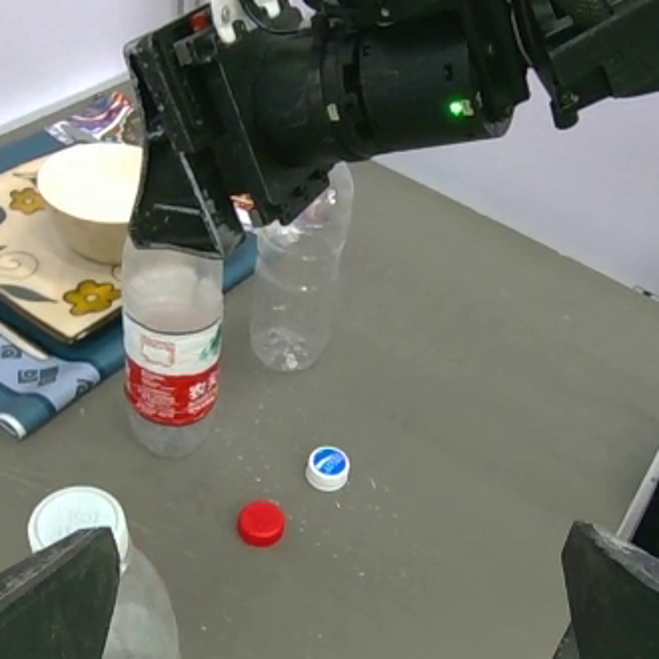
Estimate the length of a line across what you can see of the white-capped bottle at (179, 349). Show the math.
Actual size ~ 6.0 cm
Edge pixels: (124, 349), (220, 349)
Apparent size = 220 - 124 = 96 px
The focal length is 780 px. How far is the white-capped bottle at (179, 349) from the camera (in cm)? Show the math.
Distance = focal length * actual size / apparent size = 780 * 6.0 / 96 = 48.8 cm
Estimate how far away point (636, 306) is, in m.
0.78
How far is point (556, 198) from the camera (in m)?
0.84
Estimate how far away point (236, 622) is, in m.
0.49
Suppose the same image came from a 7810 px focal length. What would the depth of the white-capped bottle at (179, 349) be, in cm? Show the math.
Distance = focal length * actual size / apparent size = 7810 * 6.0 / 96 = 488.1 cm
